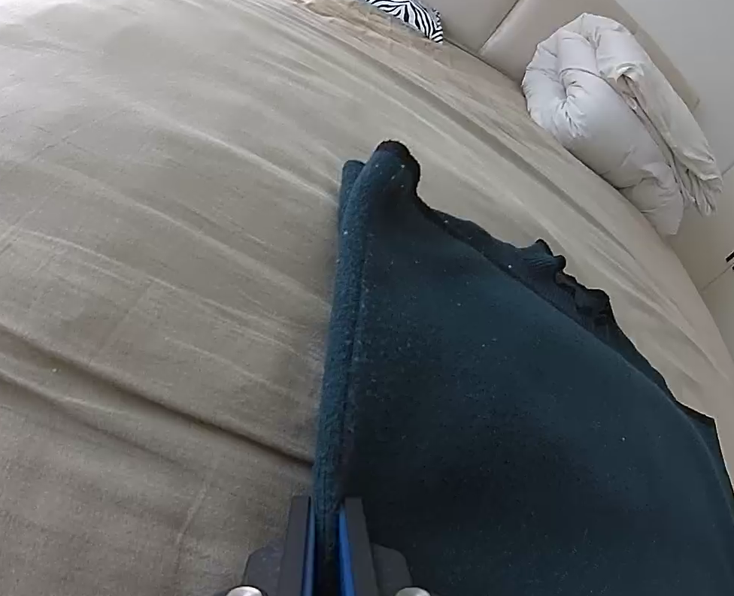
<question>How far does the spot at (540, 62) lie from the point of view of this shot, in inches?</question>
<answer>Roughly 57.4 in</answer>
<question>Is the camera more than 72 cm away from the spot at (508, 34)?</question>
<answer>Yes</answer>
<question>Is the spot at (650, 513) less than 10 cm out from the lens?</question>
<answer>No</answer>
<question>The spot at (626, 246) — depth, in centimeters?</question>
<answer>Roughly 76.0 cm</answer>
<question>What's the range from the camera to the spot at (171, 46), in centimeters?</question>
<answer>Roughly 29.7 cm</answer>
